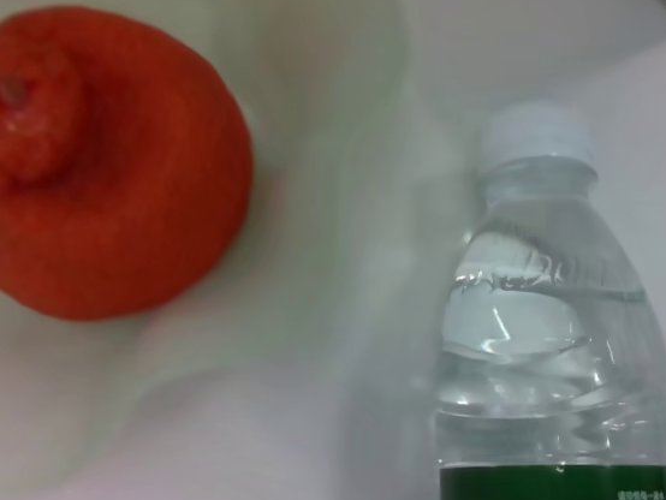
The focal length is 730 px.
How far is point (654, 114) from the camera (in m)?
0.233
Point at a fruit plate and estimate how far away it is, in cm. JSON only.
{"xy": [292, 209], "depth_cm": 22.9}
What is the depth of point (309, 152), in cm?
22.7
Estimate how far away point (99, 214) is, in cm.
18.2
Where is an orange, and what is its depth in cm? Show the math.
Position in the image: (113, 162)
Edge pixels: (126, 18), (126, 315)
Size in pixels = 315 - 18 = 297 px
Real size ≈ 8.2 cm
Distance from the camera = focal length × real size / size in pixels = 730 × 8.2 / 297 = 20.2 cm
